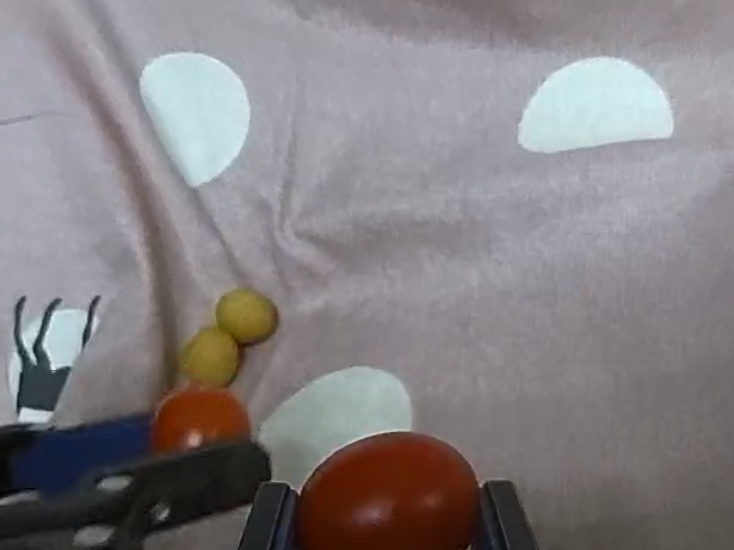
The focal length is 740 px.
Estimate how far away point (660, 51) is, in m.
0.30
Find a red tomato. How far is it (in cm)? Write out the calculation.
Position in the image: (387, 510)
Edge pixels: (298, 510), (477, 510)
Apparent size = 477 - 298 = 179 px
True size: about 2.9 cm
Distance = focal length * true size / apparent size = 740 * 2.9 / 179 = 12.0 cm
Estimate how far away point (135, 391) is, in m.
0.31
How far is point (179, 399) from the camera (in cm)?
20.2
